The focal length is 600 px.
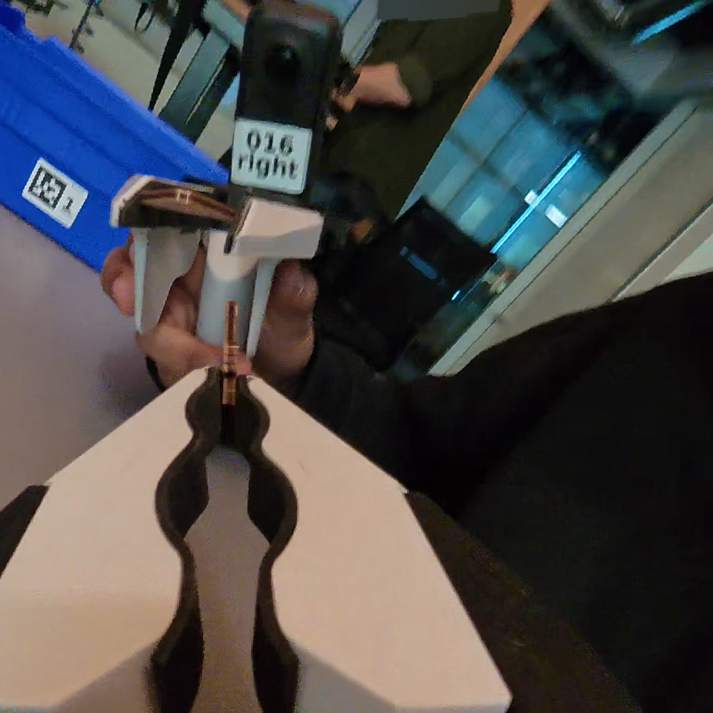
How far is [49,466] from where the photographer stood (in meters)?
0.225

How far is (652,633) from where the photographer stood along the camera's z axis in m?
0.259

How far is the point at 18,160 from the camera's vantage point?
407 millimetres

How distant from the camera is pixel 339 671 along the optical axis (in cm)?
6.4

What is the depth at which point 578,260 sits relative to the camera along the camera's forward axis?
402.1 cm

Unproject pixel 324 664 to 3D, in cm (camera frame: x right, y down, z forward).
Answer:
(-0.4, 3.6, 6.5)

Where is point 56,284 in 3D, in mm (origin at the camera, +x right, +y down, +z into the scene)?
(-202, -47, 376)

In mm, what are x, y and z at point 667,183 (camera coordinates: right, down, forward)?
(1607, -876, 3805)

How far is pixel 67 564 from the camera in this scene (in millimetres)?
72

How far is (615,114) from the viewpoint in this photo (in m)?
5.454

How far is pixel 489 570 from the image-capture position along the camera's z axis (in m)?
0.083

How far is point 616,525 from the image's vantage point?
30.1 cm

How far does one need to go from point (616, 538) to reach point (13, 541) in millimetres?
283

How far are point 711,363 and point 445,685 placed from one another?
31.6cm
